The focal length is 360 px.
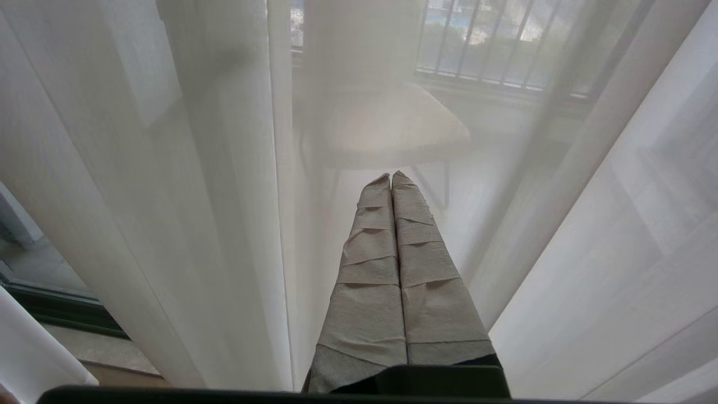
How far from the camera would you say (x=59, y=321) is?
1.11 metres

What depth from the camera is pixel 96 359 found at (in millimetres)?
1049

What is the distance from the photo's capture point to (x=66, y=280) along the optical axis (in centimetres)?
122.0

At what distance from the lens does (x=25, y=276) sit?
46.56 inches

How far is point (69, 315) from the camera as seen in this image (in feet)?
3.67

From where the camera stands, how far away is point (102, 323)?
1123 mm

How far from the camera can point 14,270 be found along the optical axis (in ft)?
3.89

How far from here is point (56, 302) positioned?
3.634 ft
